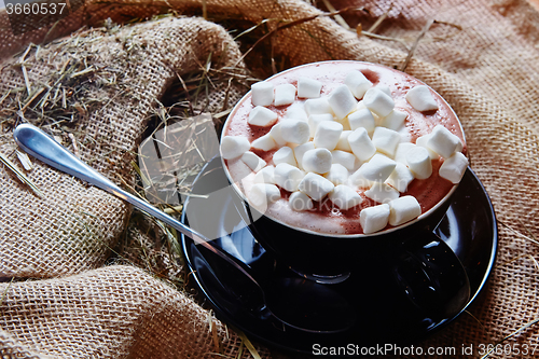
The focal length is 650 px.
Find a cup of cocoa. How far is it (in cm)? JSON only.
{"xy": [343, 164], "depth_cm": 28.4}
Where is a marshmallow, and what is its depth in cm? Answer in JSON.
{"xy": [344, 197], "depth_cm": 27.1}
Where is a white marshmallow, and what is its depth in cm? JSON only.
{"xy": [382, 192], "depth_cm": 27.2}
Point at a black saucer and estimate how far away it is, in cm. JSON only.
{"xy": [357, 290], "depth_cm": 32.2}
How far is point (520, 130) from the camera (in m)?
0.38
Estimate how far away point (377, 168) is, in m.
0.27
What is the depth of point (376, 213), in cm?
26.2
